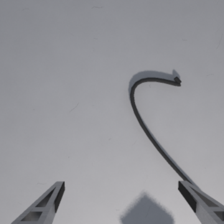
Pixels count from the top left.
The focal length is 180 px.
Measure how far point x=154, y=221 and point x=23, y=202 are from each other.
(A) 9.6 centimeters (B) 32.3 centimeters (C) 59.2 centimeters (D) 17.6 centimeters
D
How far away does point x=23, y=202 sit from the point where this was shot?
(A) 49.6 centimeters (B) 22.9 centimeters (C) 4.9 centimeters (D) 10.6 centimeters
B
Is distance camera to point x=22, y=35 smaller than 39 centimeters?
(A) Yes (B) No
A
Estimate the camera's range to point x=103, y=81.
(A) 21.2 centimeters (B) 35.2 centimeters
A
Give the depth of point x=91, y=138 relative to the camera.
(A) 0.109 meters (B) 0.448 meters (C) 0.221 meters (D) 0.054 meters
C
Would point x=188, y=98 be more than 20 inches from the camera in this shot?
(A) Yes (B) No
B
